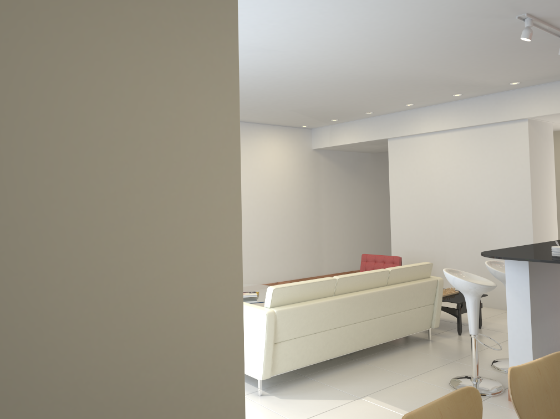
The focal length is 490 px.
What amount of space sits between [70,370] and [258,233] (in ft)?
25.3

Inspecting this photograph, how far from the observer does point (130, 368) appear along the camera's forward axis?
1828mm

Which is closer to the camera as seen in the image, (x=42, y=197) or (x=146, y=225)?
(x=42, y=197)

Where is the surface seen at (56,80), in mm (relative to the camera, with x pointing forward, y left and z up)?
(1658, 765, 442)

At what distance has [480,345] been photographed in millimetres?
5600

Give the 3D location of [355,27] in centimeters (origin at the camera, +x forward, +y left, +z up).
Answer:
(430, -67, 162)

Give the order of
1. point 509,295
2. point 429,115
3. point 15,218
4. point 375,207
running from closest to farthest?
point 15,218 → point 509,295 → point 429,115 → point 375,207

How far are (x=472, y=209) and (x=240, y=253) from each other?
20.7 feet

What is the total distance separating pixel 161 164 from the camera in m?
1.90

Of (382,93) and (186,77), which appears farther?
(382,93)

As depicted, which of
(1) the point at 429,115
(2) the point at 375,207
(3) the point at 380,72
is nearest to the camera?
(3) the point at 380,72

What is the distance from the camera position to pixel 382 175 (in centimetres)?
1168

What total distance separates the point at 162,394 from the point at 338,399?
261 cm

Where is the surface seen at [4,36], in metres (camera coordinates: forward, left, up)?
(1.56, 0.89, 0.56)

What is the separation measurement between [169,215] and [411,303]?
4087 millimetres

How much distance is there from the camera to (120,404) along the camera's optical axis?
1.81 metres

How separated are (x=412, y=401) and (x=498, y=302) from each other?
3.88 metres

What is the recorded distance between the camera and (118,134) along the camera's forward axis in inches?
70.7

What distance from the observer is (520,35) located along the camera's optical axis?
15.0ft

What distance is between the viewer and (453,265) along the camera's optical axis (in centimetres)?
789

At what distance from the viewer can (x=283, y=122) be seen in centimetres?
938

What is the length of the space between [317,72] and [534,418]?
4434 millimetres

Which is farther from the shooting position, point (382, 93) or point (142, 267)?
point (382, 93)
